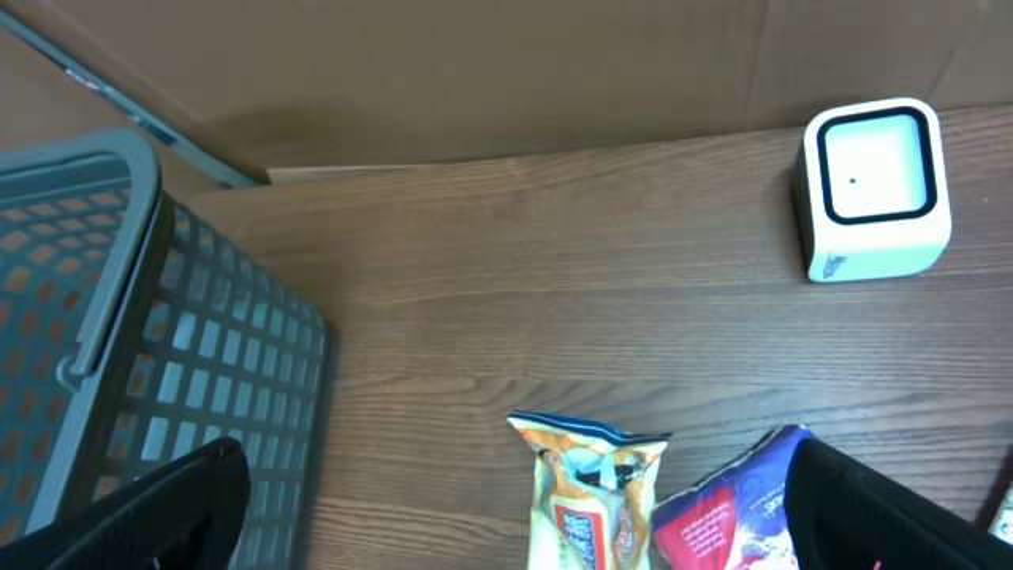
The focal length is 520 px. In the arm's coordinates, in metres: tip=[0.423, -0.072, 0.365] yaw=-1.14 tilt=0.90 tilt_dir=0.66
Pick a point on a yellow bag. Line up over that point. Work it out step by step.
Yellow bag: pixel (594, 491)
Where the gripper would land: (622, 499)
Error right in the picture ≈ -0.019 m
Error up in the picture ≈ 0.006 m
Picture right, in the arm's axes = (cos(yaw), sin(yaw)) = (cos(-1.14), sin(-1.14)) = (0.418, -0.909)
Picture up, in the arm's axes = (-sin(yaw), cos(yaw)) = (0.909, 0.418)
Move = error right × picture right + error up × picture up = -0.019 × (0.418, -0.909) + 0.006 × (0.909, 0.418) = (-0.002, 0.020) m
New position = tip + move = (0.423, -0.072) + (-0.002, 0.020) = (0.421, -0.052) m
Distance to move = √((-0.002)² + 0.020²) = 0.02010 m
Lined up to begin with (within 0.02 m)? 0.02010 ≥ 0.02, so no
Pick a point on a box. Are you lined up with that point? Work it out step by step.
Box: pixel (879, 190)
Where the gripper would land: (622, 499)
Error right in the picture ≈ 0.207 m
Error up in the picture ≈ 0.213 m
Picture right, in the arm's axes = (cos(yaw), sin(yaw)) = (cos(-1.14), sin(-1.14)) = (0.418, -0.909)
Picture up, in the arm's axes = (-sin(yaw), cos(yaw)) = (0.909, 0.418)
Move = error right × picture right + error up × picture up = 0.207 × (0.418, -0.909) + 0.213 × (0.909, 0.418) = (0.280, -0.099) m
New position = tip + move = (0.423, -0.072) + (0.280, -0.099) = (0.703, -0.171) m
Distance to move = √(0.280² + (-0.099)²) = 0.297 m
Lined up (within 0.02 m)? 0.297 ≥ 0.02, so no
